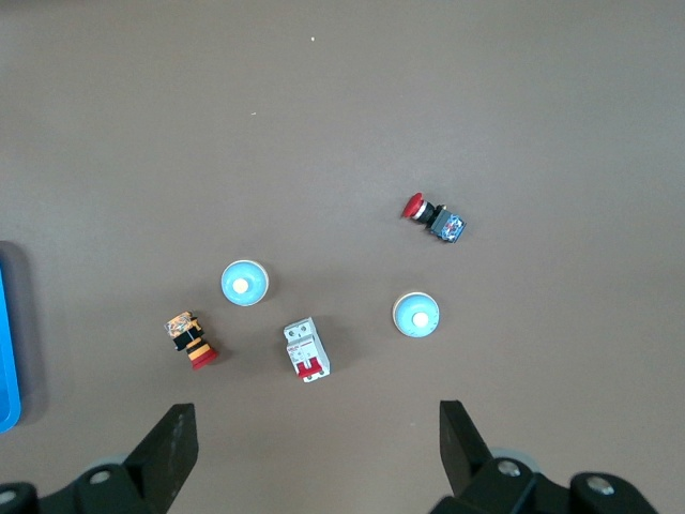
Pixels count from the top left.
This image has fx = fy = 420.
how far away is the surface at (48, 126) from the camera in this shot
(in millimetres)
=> around 559 mm
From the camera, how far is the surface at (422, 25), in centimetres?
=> around 55.5 cm
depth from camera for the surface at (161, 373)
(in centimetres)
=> around 58.9 cm
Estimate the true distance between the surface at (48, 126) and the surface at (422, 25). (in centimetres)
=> around 52.6 cm
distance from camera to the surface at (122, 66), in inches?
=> around 21.8 in
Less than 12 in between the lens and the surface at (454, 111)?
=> nope
